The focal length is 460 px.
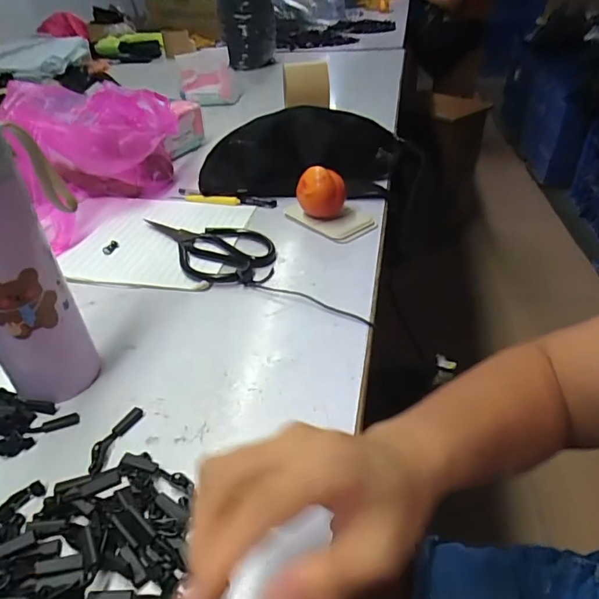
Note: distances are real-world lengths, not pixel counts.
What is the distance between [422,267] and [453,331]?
0.32 m

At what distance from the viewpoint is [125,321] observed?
426 millimetres

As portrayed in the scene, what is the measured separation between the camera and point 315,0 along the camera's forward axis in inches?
78.76

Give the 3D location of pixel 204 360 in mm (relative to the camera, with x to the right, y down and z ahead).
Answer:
(-80, 52, 386)

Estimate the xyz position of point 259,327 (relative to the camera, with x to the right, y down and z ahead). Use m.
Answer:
(-0.036, 0.025, 0.412)

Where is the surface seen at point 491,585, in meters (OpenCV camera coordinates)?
(0.157, 0.234, 0.376)

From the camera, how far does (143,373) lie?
1.233ft

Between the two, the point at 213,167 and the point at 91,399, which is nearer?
the point at 91,399

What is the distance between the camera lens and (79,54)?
47.08 inches

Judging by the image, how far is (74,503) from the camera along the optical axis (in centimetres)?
27.5

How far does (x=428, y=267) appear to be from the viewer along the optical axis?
2.03 metres

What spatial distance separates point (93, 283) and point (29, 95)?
257 mm

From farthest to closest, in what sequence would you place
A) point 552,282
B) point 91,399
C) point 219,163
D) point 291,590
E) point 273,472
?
point 552,282 → point 219,163 → point 91,399 → point 273,472 → point 291,590

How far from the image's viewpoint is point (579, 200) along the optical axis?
208.9 centimetres

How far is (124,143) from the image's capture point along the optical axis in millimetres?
578

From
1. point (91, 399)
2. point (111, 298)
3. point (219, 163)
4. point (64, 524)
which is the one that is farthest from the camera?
point (219, 163)

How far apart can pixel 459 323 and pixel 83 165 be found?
1798 millimetres

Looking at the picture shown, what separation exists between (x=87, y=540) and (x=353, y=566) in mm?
168

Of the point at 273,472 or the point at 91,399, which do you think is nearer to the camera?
the point at 273,472

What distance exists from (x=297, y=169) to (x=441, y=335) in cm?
162.1

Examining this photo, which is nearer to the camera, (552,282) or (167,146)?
(167,146)

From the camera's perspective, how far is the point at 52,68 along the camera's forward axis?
1.12 metres

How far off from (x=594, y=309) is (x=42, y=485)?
2.18 meters
